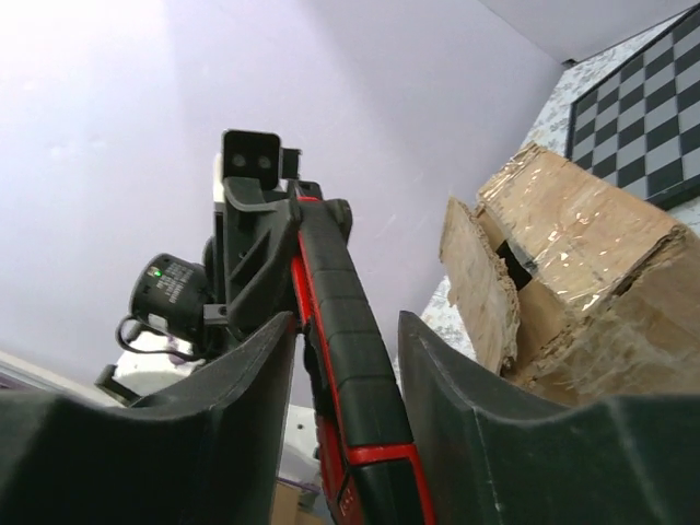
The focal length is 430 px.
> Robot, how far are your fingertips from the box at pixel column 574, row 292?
4.1 inches.
